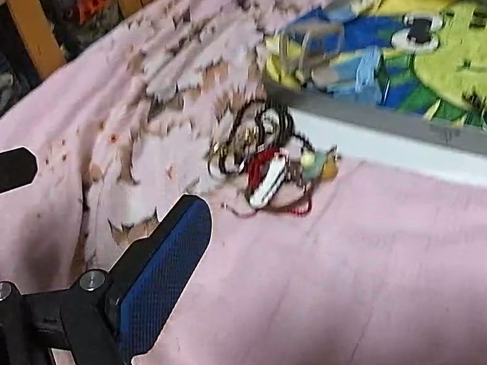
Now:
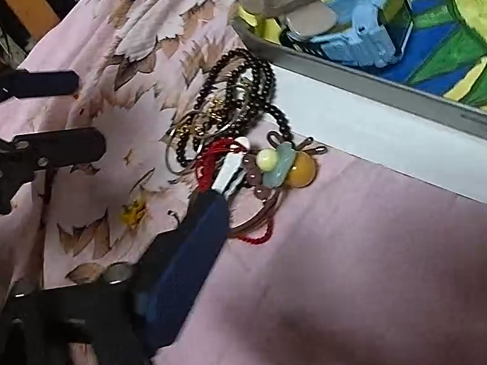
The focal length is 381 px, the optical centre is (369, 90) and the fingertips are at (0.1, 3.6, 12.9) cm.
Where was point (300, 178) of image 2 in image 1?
[329, 172]
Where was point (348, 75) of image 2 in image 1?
[355, 109]
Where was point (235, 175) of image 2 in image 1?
[279, 174]
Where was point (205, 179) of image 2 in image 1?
[253, 180]
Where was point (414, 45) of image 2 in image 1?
[391, 95]
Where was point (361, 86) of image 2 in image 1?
[361, 116]
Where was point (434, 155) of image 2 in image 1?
[412, 155]
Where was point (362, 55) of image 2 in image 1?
[362, 99]
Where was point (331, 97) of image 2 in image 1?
[336, 126]
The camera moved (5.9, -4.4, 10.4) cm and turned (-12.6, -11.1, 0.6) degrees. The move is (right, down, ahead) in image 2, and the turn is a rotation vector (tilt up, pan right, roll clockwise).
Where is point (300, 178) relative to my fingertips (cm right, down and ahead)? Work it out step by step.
Match in image 1: (329, 172)
Lens distortion: small
Without the rotation = (329, 172) rotated by (12.6, 11.1, -0.6) degrees = (404, 87)
Parallax in x = 404 - 300 = 104 px
Pixels from centre = 404 - 369 = 35 px
Depth = (focal length * move right - pixels from centre * move ahead) / parallax = (381 * 5.9 - 35 * 10.4) / 104 = (2247.9 - 364) / 104 = 1883.9 / 104 = 18.1 cm
Right of the camera = (x - centre x) * depth / focal length = (300 - 369) * 18.1 / 381 = -3.3 cm
Down from the camera = (y - centre y) * depth / focal length = (178 - 90) * 18.1 / 381 = 4.2 cm
From the fingertips = (right, down, depth) - fingertips = (-3.3, 4.2, 18.1) - (0.1, 3.6, 12.9) = (-3.4, 0.6, 5.2) cm
Between the fingers? no
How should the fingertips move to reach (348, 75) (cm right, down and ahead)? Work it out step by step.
Match in image 1: (355, 109)
Lens distortion: small
Without the rotation = (355, 109) rotated by (12.6, 11.1, -0.6) degrees = (430, 24)
Parallax in x = 430 - 348 = 82 px
Pixels from centre = 430 - 369 = 61 px
Depth = (focal length * move right - pixels from centre * move ahead) / parallax = (381 * 5.9 - 61 * 10.4) / 82 = (2247.9 - 634.4) / 82 = 1613.5 / 82 = 19.7 cm
Right of the camera = (x - centre x) * depth / focal length = (348 - 369) * 19.7 / 381 = -1.1 cm
Down from the camera = (y - centre y) * depth / focal length = (75 - 90) * 19.7 / 381 = -0.8 cm
From the fingertips = (right, down, depth) - fingertips = (-1.1, -0.8, 19.7) - (0.1, 3.6, 12.9) = (-1.2, -4.4, 6.8) cm
Between the fingers? no
